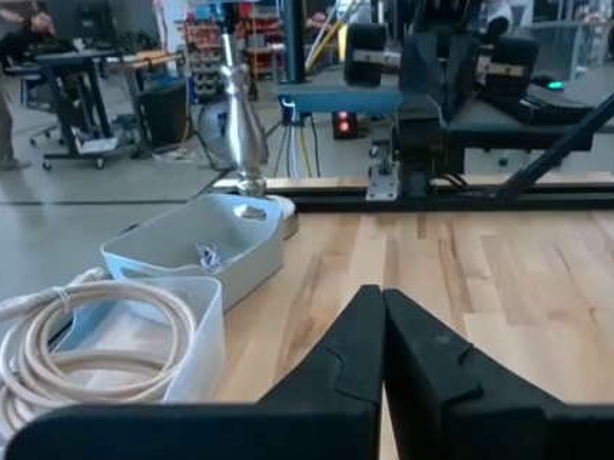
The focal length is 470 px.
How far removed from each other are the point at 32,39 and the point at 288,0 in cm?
401.1

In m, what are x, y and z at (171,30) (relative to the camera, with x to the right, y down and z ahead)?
(-1.329, -1.964, 4.626)

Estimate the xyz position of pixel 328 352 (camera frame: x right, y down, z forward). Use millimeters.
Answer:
(4, 19, 74)

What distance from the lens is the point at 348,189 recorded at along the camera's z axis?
0.844m

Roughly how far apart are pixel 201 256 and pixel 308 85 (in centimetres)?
75.0

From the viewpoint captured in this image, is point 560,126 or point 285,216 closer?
point 285,216

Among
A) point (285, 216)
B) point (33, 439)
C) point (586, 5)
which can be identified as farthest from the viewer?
point (586, 5)

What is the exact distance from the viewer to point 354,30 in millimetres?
449

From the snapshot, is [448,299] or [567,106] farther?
[567,106]

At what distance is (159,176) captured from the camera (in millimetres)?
3805

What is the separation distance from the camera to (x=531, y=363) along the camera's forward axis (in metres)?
0.417

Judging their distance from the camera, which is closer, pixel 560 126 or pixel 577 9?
pixel 560 126

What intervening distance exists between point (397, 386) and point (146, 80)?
5093 millimetres

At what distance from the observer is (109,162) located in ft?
14.097

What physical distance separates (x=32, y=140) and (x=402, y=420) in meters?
5.520

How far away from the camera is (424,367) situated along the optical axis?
6.7 centimetres

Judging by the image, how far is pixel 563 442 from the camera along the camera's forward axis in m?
0.034

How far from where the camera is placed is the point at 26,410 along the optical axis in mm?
329

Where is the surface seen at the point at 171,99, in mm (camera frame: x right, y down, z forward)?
(-1288, -1250, 4503)

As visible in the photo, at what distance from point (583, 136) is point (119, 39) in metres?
4.749

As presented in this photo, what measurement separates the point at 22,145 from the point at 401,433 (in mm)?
5597

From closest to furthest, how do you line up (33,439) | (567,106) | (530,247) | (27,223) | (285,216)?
(33,439) → (530,247) → (285,216) → (567,106) → (27,223)

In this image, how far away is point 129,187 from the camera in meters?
3.601
